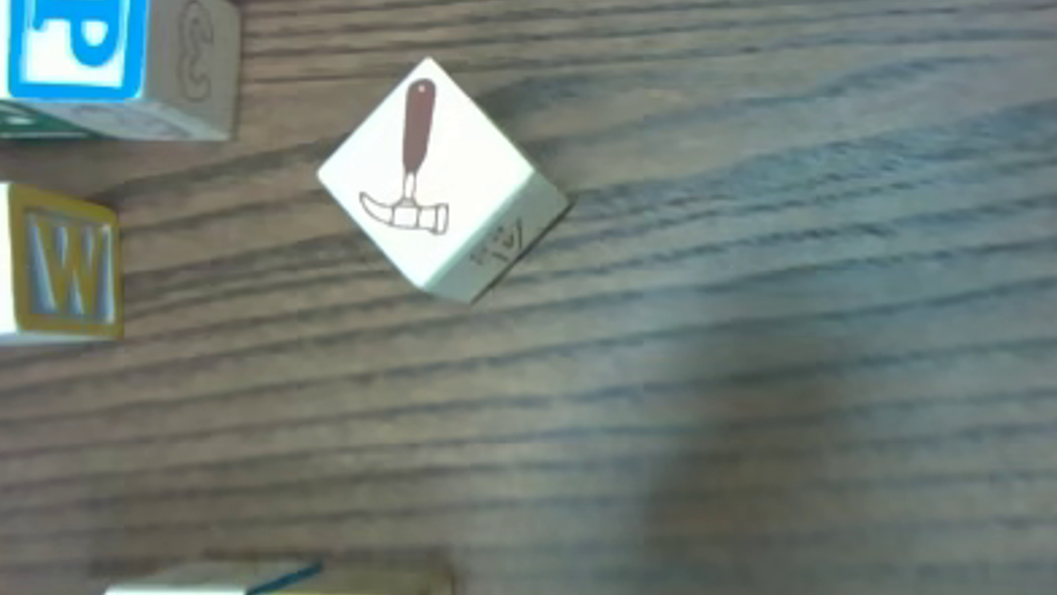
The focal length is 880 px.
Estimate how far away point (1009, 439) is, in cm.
17.0
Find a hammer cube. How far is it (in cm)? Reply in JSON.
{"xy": [431, 179], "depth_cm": 15.7}
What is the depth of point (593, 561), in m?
0.184
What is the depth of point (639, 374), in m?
0.182
